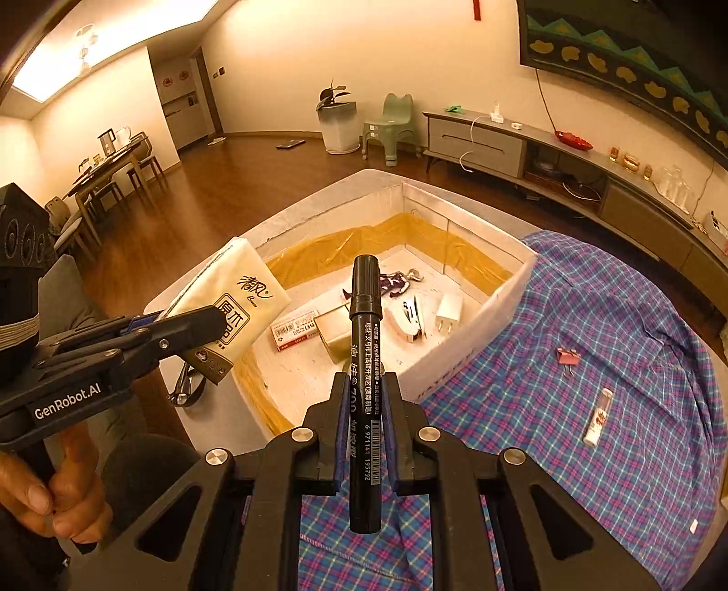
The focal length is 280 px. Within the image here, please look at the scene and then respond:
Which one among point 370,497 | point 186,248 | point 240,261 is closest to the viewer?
point 370,497

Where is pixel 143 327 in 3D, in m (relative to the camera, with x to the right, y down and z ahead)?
(-0.105, 0.009, 0.103)

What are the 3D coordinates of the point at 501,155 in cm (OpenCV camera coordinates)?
(75.3, -83.7, 123.1)

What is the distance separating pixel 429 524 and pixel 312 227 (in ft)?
1.165

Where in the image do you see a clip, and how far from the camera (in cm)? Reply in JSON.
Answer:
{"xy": [568, 356], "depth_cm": 28.7}

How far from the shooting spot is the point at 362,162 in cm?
197.0

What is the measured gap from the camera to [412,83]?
1.514 metres

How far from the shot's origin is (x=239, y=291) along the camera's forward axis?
144 millimetres

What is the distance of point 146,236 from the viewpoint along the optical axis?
5.780 feet

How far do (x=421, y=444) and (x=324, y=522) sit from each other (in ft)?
0.726

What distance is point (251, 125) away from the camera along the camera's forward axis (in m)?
3.286

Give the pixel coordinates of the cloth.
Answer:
(614, 318)

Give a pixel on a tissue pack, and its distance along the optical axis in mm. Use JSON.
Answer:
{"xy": [232, 296], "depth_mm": 142}

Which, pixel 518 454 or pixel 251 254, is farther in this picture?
pixel 251 254

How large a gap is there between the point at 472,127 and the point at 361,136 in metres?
1.179

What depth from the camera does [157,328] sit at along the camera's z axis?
107 mm

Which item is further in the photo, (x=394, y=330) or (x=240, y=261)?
(x=394, y=330)

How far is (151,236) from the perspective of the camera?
173.5 cm

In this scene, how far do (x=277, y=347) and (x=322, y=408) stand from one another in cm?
27.3

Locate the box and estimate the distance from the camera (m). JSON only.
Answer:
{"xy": [510, 291], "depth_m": 0.239}

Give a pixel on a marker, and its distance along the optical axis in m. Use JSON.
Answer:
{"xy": [364, 328], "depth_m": 0.127}

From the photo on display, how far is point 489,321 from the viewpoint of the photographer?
242mm
